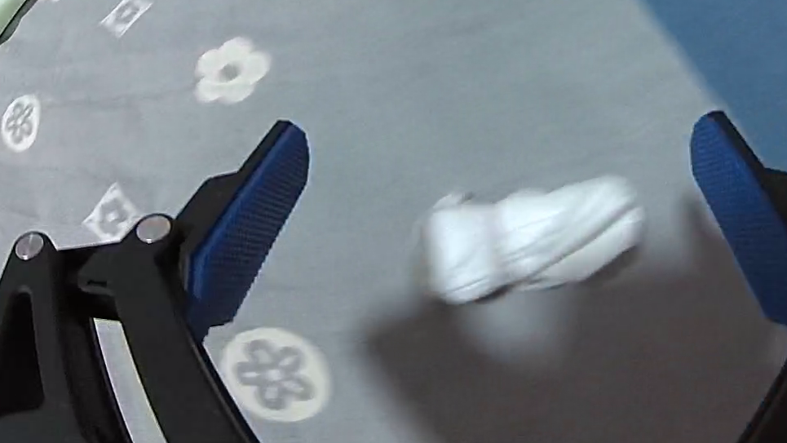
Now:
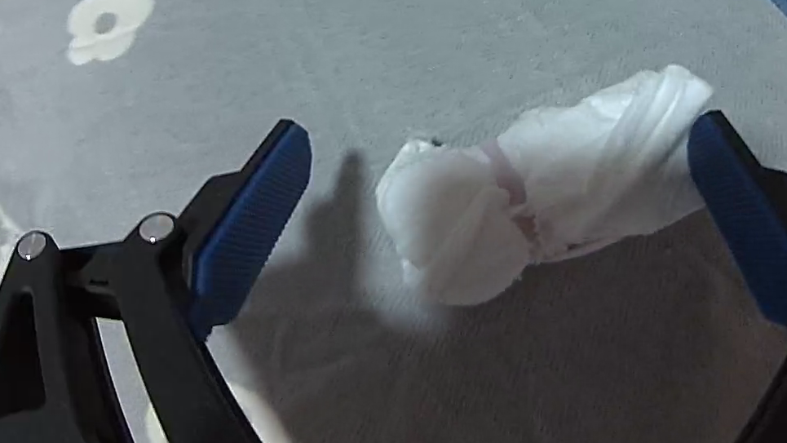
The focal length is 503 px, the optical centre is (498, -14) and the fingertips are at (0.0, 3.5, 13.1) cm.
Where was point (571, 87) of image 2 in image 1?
[563, 174]
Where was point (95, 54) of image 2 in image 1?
[221, 95]
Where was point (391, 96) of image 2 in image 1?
[438, 162]
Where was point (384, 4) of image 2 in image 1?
[445, 93]
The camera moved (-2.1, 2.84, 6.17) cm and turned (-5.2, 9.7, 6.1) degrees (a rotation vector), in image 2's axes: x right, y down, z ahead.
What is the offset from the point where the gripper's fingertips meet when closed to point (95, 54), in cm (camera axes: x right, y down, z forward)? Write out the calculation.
In image 1: (221, 95)
Lens distortion: too large to triangulate
Depth ≈ 15.4 cm
Right of the camera ≈ -16.3 cm
Down from the camera ≈ 2.7 cm
Offset = (right, down, depth) - fingertips = (-16.3, 2.7, 15.4) - (0.0, 3.5, 13.1) = (-16.3, -0.8, 2.3) cm
Between the fingers? no
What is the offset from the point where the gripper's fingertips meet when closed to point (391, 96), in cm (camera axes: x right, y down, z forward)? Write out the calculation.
In image 1: (438, 162)
Lens distortion: too large to triangulate
Depth ≈ 14.9 cm
Right of the camera ≈ -3.3 cm
Down from the camera ≈ 3.4 cm
Offset = (right, down, depth) - fingertips = (-3.3, 3.4, 14.9) - (0.0, 3.5, 13.1) = (-3.3, -0.1, 1.8) cm
Between the fingers? no
